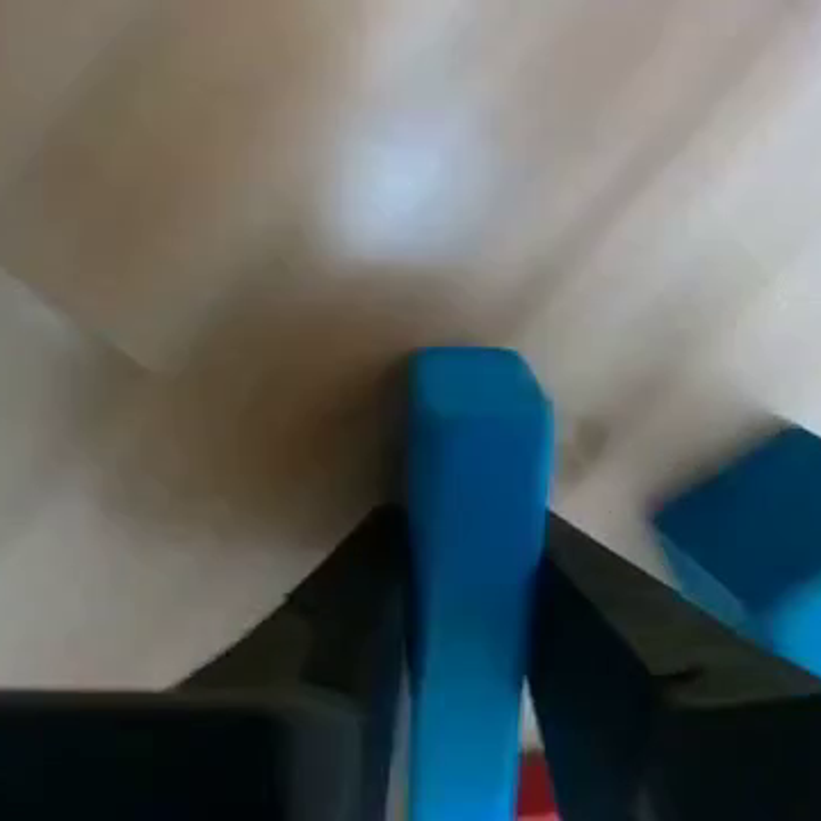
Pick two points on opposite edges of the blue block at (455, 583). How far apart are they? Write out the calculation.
True span ≈ 1.4 cm
Edge pixels: (409, 583), (532, 583)
Apparent span = 532 − 409 = 123 px
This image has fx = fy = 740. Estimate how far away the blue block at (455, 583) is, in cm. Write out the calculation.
Distance = focal length × true span ÷ apparent span = 740 × 1.4 ÷ 123 = 8.4 cm
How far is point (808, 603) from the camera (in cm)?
9.4
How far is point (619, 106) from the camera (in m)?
0.096
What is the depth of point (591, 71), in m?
0.094
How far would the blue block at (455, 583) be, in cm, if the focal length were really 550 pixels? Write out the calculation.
Distance = focal length × true span ÷ apparent span = 550 × 1.4 ÷ 123 = 6.3 cm
